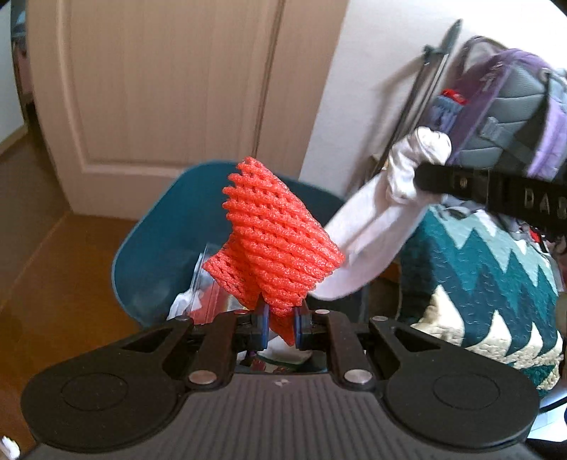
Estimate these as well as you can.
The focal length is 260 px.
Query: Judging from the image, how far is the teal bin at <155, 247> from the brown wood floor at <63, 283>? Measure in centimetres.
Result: 63.6 cm
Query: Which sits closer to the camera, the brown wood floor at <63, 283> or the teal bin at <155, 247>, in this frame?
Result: the teal bin
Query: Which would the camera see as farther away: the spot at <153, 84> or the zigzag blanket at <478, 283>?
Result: the spot at <153, 84>
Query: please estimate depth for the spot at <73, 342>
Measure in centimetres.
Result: 51.1 cm
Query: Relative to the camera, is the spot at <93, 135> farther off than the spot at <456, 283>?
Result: yes
